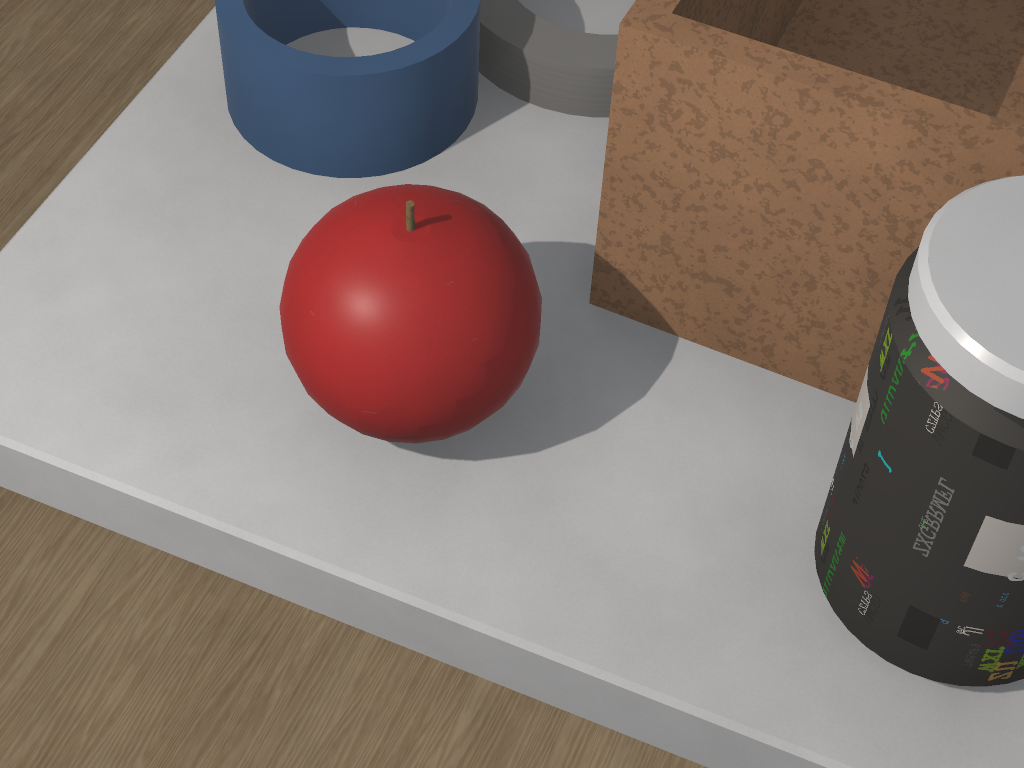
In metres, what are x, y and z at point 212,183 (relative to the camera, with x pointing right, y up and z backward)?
(-0.108, 0.072, -0.608)

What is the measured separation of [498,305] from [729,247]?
83mm

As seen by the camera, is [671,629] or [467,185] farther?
[467,185]

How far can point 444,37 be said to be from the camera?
59.0 cm

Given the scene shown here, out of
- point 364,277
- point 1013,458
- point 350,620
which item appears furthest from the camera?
point 350,620

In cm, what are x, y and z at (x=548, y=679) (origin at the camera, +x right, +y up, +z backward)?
(1.1, -8.8, -50.0)

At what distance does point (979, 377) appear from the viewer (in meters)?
0.396

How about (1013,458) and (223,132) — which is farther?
(223,132)

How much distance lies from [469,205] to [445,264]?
0.029 metres

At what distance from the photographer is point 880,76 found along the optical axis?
0.655m

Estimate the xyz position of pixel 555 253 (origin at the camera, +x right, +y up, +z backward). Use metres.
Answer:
(0.015, 0.046, -0.592)

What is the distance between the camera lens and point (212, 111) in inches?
24.89

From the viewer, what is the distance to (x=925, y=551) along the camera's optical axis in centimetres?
44.3

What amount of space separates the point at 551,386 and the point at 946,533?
160 millimetres

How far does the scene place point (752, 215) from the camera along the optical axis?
0.515m

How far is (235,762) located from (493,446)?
96.2 centimetres

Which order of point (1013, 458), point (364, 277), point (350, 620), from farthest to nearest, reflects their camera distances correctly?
point (350, 620), point (364, 277), point (1013, 458)

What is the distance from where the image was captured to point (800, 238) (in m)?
0.513

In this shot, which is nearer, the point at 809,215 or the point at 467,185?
the point at 809,215

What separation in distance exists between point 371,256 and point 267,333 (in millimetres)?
88

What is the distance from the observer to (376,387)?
1.608ft

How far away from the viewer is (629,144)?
517mm

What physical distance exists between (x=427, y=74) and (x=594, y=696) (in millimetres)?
227
